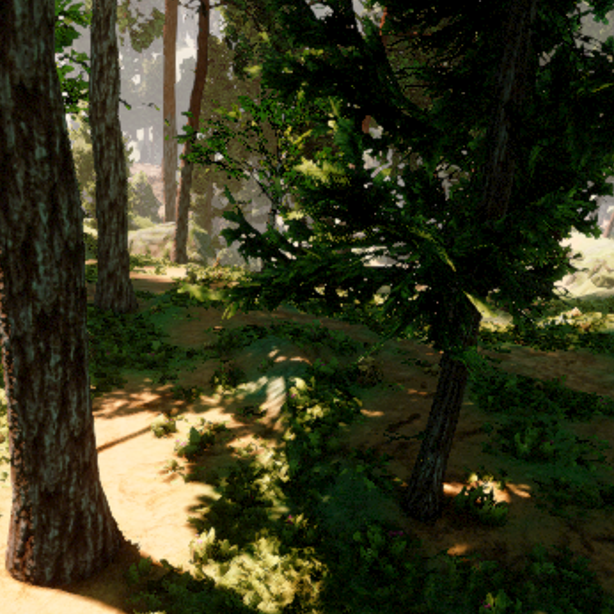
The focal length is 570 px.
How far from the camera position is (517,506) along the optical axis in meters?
8.26

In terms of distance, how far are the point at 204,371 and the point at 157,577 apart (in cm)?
737

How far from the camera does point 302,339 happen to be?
14.3 m

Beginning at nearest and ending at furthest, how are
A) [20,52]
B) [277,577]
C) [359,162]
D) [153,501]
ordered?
[359,162] < [20,52] < [277,577] < [153,501]

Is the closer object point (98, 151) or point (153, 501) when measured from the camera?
point (153, 501)

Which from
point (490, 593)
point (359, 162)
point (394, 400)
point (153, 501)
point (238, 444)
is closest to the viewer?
point (359, 162)

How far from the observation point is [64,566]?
21.1 ft

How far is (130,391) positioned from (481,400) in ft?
25.5

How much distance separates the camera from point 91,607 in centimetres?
611

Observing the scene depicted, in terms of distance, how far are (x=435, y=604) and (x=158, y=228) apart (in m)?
41.3

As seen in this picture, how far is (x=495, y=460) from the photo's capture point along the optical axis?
32.1ft

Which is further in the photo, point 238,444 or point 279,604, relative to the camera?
point 238,444

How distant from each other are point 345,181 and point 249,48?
28259 millimetres

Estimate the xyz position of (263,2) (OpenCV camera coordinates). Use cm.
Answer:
(-229, -1485, 3005)

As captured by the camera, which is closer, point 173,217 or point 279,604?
point 279,604

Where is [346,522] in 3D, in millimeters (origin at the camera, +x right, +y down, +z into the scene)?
(556, 3096, 7830)

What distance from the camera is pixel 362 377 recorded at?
1297 cm

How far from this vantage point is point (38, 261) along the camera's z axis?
5.64 meters

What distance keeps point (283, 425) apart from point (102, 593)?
5.07m

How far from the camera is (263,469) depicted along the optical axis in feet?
30.4

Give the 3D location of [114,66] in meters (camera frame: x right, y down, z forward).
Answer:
(-5.56, -6.76, 16.82)

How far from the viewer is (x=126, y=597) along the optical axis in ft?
20.4

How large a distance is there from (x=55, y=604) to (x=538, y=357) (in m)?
15.5
